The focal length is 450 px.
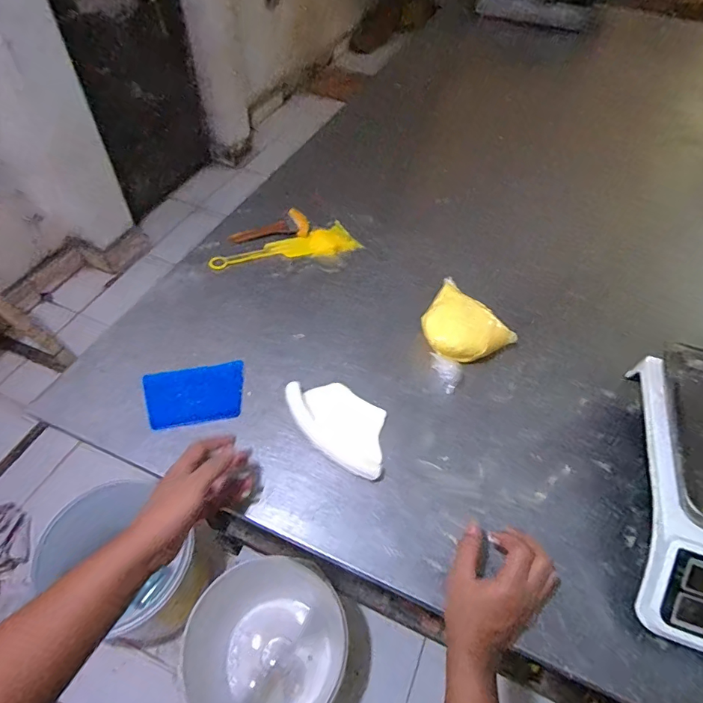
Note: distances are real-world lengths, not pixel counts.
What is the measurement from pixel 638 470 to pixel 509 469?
166mm

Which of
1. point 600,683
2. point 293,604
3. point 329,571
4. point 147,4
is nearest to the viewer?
point 600,683

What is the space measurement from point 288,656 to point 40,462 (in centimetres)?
93.0

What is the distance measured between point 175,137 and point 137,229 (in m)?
0.452

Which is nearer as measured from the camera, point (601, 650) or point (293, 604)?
point (601, 650)

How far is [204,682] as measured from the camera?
42.94 inches

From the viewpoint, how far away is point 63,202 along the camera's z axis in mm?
1757

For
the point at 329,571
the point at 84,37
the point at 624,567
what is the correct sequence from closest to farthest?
the point at 624,567 < the point at 329,571 < the point at 84,37

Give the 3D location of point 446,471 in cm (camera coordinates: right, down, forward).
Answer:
(11.8, 14.9, 55.7)

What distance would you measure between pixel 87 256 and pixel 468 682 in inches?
80.03

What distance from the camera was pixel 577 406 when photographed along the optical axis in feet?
2.052

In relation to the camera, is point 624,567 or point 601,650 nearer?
point 601,650

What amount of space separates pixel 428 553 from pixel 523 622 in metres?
0.110

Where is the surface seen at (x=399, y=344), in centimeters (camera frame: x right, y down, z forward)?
(7.3, -1.0, 67.7)

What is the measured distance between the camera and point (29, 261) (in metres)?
1.738

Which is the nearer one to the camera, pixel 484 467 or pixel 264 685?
pixel 484 467

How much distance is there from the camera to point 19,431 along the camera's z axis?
1531 millimetres

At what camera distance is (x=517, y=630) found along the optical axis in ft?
1.420

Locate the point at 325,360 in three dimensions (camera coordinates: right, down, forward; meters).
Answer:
(-0.038, 0.013, 0.655)

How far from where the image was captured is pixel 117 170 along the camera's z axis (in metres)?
1.886

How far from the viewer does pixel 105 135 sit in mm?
1776

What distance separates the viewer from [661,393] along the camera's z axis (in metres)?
0.551

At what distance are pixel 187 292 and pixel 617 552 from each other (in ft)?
2.224
